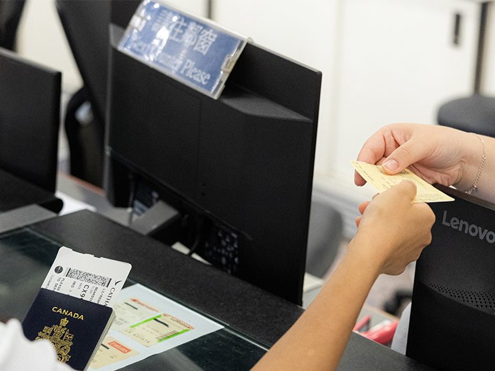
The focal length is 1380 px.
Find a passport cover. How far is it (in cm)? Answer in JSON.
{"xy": [68, 326], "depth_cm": 149.1}
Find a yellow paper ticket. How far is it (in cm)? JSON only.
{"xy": [397, 178], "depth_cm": 157.0}
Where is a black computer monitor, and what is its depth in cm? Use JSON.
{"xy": [221, 161], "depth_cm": 181.2}
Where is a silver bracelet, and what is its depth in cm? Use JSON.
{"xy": [479, 171], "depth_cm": 179.4}
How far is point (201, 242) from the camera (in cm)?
195.4
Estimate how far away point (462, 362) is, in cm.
160.5
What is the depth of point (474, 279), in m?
1.564
